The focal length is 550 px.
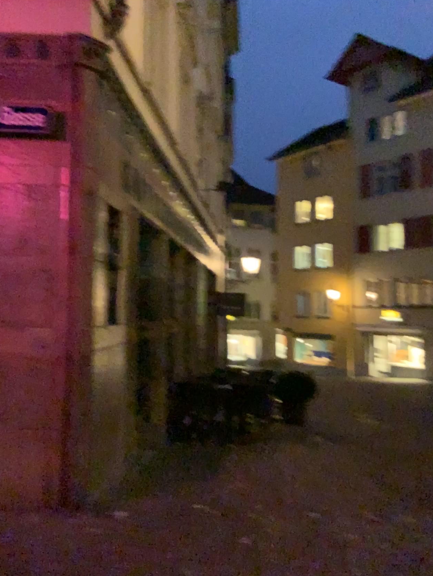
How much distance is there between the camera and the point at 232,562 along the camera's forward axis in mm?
3081

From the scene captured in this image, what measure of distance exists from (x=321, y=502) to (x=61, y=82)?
12.0 ft

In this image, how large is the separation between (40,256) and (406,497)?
3.26 metres

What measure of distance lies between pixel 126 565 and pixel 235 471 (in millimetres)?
1856

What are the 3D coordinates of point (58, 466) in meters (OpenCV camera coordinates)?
(-1.12, 1.27, 3.95)

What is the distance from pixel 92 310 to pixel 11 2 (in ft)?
7.93

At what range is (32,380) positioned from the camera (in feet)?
13.0

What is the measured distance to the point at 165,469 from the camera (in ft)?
15.3

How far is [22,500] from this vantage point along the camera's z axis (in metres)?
3.85

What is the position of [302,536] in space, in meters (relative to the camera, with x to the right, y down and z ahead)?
(0.56, 1.62, 3.68)

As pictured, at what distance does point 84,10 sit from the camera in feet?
13.7

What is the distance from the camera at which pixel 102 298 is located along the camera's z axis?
4.09m

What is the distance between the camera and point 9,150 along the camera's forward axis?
393cm

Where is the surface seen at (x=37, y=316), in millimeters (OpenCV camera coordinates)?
(-1292, 204, 3978)

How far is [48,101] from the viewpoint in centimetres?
399

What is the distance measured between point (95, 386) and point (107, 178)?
1564mm

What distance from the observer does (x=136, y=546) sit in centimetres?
325

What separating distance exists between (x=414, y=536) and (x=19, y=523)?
255 centimetres
